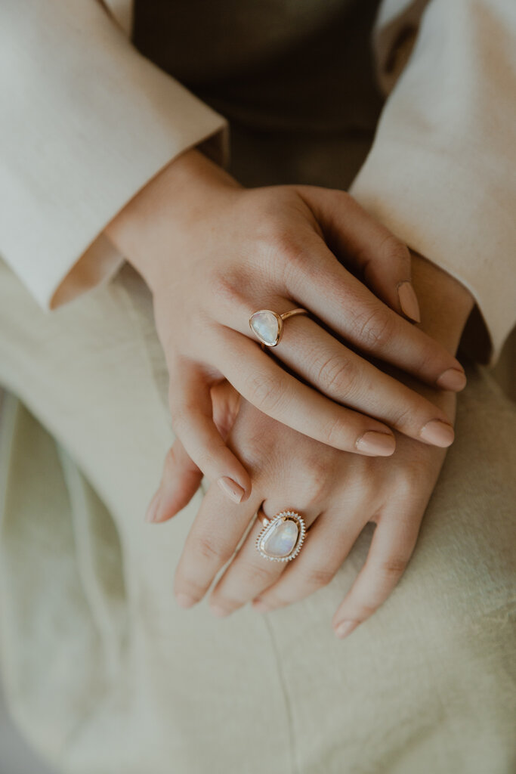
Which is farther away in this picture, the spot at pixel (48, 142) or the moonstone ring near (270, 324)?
The spot at pixel (48, 142)
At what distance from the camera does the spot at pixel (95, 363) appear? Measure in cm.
Around 35.4 cm
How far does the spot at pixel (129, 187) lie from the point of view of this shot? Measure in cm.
Around 31.0 cm
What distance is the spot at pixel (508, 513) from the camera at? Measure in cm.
Around 29.2 cm
